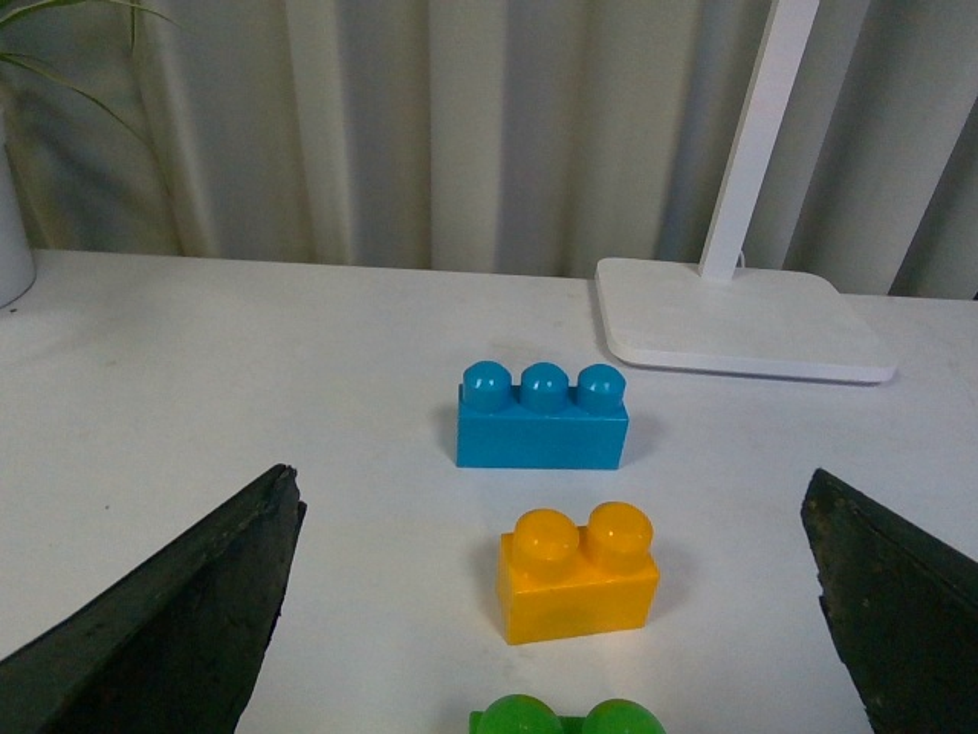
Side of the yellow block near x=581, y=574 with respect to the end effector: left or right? For alignment with the yellow block near x=581, y=574, the direction of travel is right.
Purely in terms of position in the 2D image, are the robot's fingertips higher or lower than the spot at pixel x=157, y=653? The robot's fingertips are higher in the 2D image.
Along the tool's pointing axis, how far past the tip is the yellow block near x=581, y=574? The approach depth from the fingertips to the yellow block near x=581, y=574 is about 96 mm.
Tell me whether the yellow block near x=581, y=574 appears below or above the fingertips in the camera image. In the camera image, the yellow block near x=581, y=574 is below the fingertips.
